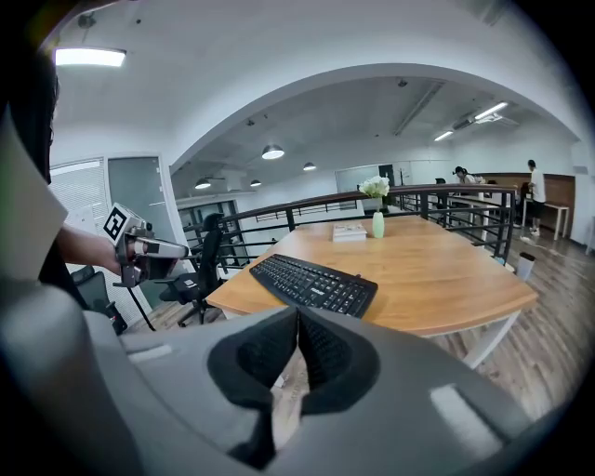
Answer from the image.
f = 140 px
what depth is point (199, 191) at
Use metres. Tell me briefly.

Somewhere near 4.86 m.

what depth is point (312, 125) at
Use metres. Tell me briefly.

Somewhere near 3.74 m.

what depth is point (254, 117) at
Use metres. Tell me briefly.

Somewhere near 2.81 m.

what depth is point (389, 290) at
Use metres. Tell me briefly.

Somewhere near 0.31 m.

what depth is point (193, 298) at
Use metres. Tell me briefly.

Somewhere near 1.08 m.

